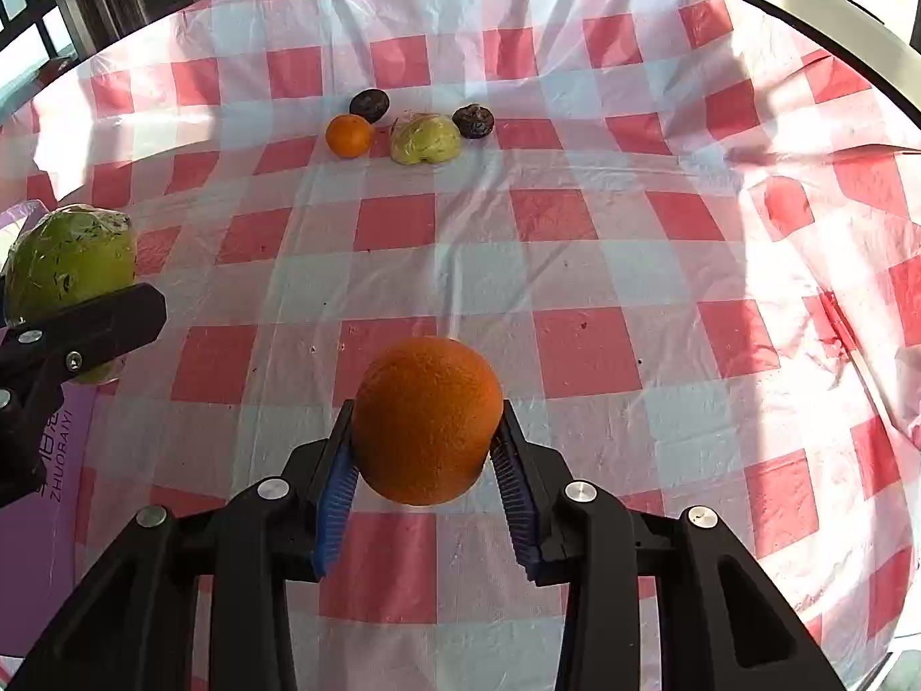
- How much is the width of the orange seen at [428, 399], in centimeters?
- 3.5 centimeters
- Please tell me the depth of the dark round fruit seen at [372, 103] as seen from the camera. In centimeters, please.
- 35.8 centimeters
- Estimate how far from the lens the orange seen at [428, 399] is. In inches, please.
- 3.7 inches
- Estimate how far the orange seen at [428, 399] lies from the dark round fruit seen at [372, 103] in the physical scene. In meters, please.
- 0.346 meters
